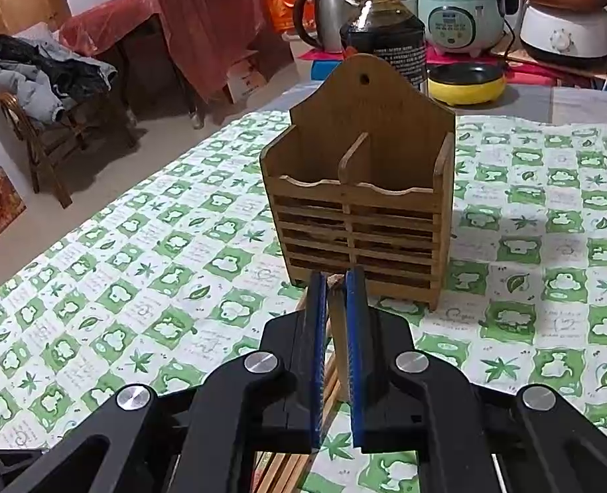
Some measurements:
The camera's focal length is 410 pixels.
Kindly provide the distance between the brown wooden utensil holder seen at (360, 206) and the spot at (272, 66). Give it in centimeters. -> 221.6 cm.
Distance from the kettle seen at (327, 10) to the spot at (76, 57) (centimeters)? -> 139.2 cm.
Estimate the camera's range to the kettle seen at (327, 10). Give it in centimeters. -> 98.8 cm.
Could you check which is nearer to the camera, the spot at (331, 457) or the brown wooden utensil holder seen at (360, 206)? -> The spot at (331, 457).
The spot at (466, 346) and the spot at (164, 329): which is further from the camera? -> The spot at (164, 329).
